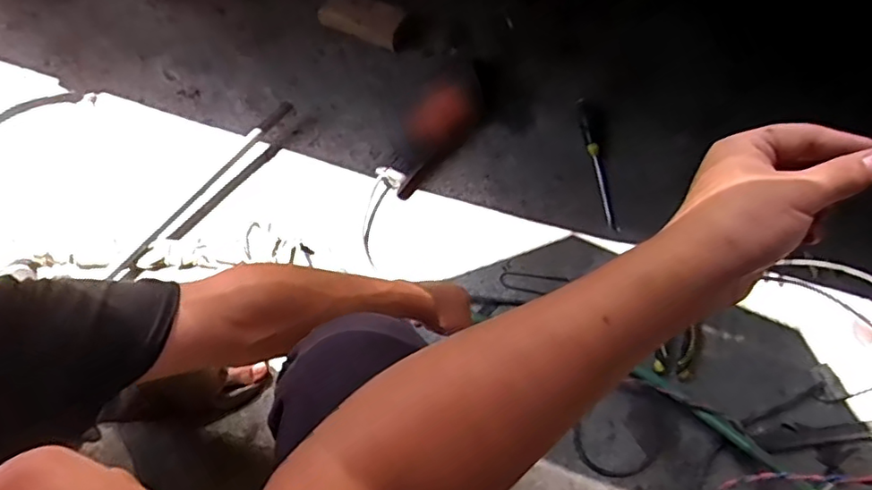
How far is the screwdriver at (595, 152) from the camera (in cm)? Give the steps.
Edge pixels: (588, 101), (607, 226)
Real size across the line of sight ≈ 22.8 cm
Size in pixels = sqrt((607 - 588)^2 + (226 - 101)^2) = 126 px
Focal length ≈ 600 px
Depth = focal length * real size / size in pixels = 600 * 22.8 / 126 = 108.6 cm
